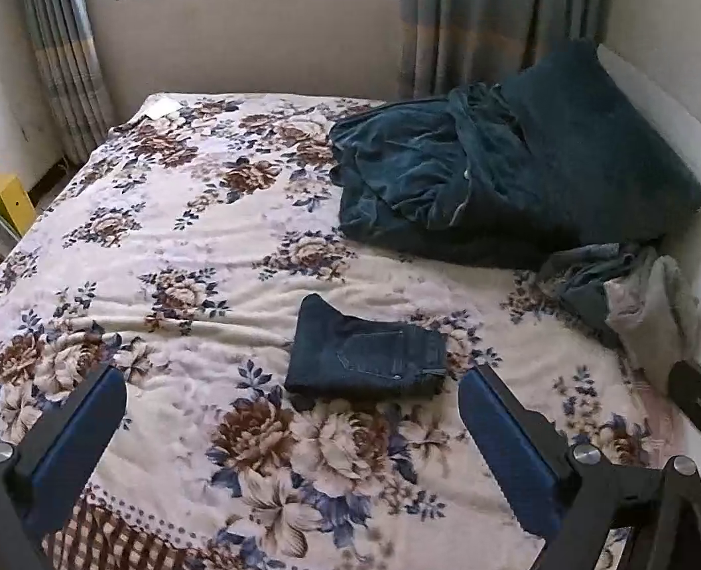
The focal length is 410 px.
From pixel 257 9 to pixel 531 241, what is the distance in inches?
62.84

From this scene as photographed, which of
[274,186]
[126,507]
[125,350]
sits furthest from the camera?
[274,186]

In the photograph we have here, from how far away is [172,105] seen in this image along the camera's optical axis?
1.609m

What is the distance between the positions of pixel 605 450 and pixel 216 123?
170.8cm

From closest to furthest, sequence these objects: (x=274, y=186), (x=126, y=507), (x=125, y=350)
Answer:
(x=126, y=507)
(x=125, y=350)
(x=274, y=186)

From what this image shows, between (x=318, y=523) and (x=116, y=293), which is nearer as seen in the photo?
(x=318, y=523)

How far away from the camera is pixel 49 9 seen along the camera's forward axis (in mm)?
1364

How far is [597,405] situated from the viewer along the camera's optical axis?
0.816 meters

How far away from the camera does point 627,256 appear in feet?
3.026

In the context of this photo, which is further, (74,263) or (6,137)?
(6,137)

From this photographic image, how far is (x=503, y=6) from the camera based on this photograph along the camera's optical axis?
4.668 feet

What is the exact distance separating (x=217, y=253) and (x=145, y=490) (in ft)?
2.072

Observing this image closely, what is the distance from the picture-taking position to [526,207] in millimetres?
999

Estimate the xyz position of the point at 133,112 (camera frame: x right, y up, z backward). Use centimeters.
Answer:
(-129.0, 103.2, -203.7)

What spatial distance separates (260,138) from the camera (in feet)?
4.673

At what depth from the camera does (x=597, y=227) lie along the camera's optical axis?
963mm

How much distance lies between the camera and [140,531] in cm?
56.6

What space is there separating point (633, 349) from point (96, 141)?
9.178ft

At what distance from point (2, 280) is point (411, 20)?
1871mm

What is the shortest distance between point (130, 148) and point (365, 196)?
3.177 feet

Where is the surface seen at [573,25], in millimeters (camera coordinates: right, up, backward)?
(1070, 1111, -1367)

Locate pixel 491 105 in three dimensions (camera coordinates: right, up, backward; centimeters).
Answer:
(50.7, 59.6, -124.9)
